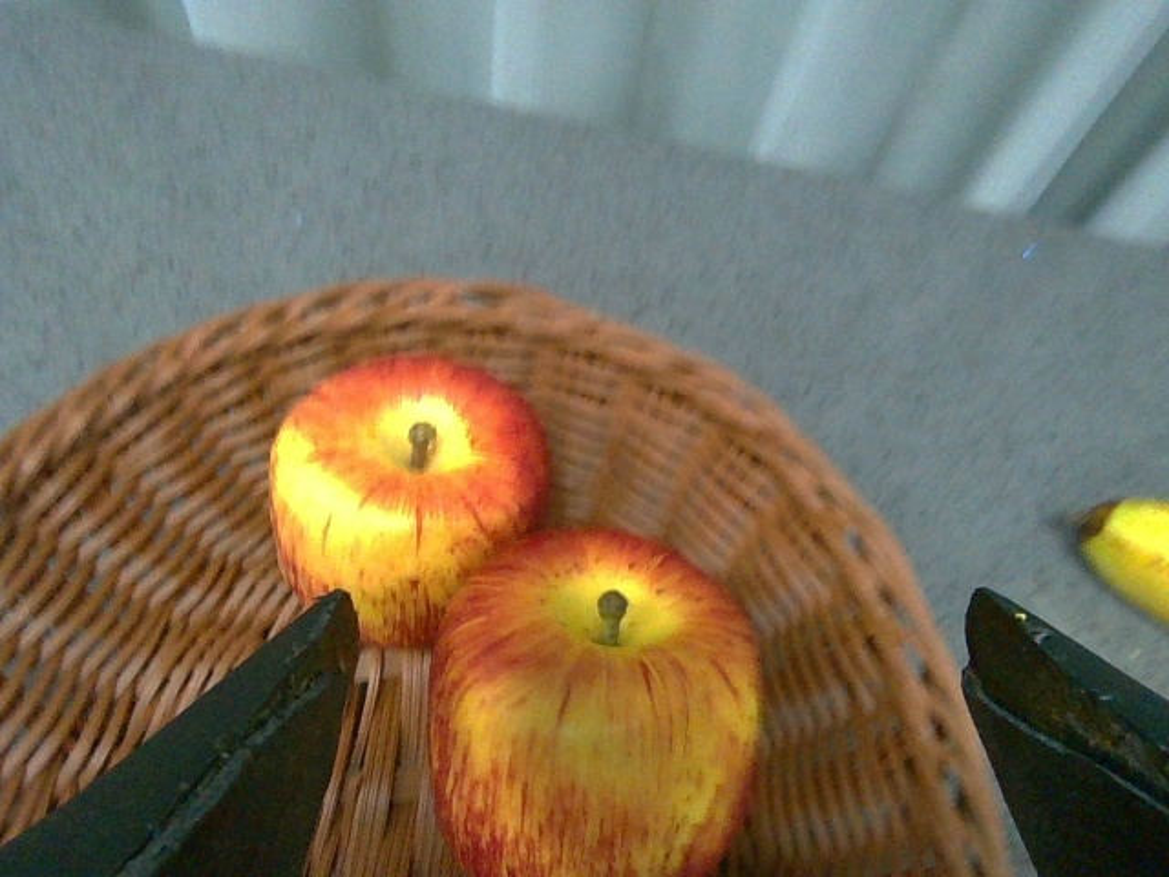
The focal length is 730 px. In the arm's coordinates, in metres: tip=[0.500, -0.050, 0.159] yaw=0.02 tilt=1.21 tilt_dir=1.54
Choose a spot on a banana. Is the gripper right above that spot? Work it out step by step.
Banana: pixel (1126, 530)
Spot straight below the gripper: (593, 715)
Offset right in the image ≈ 0.191 m
Offset up in the image ≈ 0.086 m
Image right, in the arm's axes = (cos(yaw), sin(yaw)) = (cos(0.02), sin(0.02)) = (1.000, 0.020)
Image up, in the arm's axes = (-sin(yaw), cos(yaw)) = (-0.020, 1.000)
Move = offset right × image right + offset up × image up = 0.191 × (1.000, 0.020) + 0.086 × (-0.020, 1.000) = (0.189, 0.090) m
New position = tip + move = (0.500, -0.050) + (0.189, 0.090) = (0.689, 0.040) m
Length of the move = √(0.189² + 0.090²) = 0.209 m
Lined up (within 0.02 m)? 0.209 ≥ 0.02, so no
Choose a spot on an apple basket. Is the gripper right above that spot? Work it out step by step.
Apple basket: pixel (139, 576)
Spot straight below the gripper: (593, 715)
Offset right in the image ≈ -0.113 m
Offset up in the image ≈ 0.046 m
Image right, in the arm's axes = (cos(yaw), sin(yaw)) = (cos(0.02), sin(0.02)) = (1.000, 0.020)
Image up, in the arm's axes = (-sin(yaw), cos(yaw)) = (-0.020, 1.000)
Move = offset right × image right + offset up × image up = -0.113 × (1.000, 0.020) + 0.046 × (-0.020, 1.000) = (-0.114, 0.044) m
New position = tip + move = (0.500, -0.050) + (-0.114, 0.044) = (0.386, -0.006) m
Length of the move = √((-0.114)² + 0.044²) = 0.122 m
Lined up (within 0.02 m)? 0.122 ≥ 0.02, so no
